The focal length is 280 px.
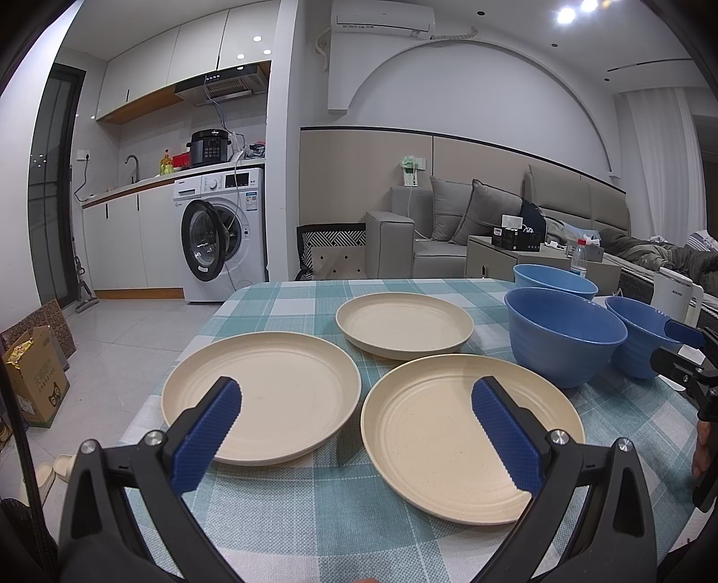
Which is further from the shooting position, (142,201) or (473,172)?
(473,172)

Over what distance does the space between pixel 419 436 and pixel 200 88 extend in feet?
7.861

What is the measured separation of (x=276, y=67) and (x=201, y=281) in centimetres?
145.5

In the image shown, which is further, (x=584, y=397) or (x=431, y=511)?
(x=584, y=397)

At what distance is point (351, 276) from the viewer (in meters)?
2.192

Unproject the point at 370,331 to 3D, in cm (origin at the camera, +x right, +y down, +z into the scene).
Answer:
(1.9, 4.8, 39.6)

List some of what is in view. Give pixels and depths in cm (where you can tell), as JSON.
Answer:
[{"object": "washing machine", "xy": [225, 233], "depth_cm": 128.9}, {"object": "sofa", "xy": [431, 224], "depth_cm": 194.4}, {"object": "checked tablecloth", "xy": [314, 516], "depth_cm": 13.9}, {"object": "white appliance", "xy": [673, 292]}]

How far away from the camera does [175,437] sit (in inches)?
2.46

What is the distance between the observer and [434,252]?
1482 millimetres

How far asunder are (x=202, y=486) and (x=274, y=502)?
58 millimetres

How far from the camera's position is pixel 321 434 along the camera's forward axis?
0.209m

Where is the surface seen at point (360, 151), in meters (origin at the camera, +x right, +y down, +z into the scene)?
(0.027, -1.123, 1.899)

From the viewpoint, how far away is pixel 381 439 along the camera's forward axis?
0.202 meters

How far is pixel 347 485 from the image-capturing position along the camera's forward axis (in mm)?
167

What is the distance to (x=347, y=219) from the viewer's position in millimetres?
2087

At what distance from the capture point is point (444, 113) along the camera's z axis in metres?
1.818

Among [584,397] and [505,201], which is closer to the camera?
[584,397]

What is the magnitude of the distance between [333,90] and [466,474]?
7.558ft
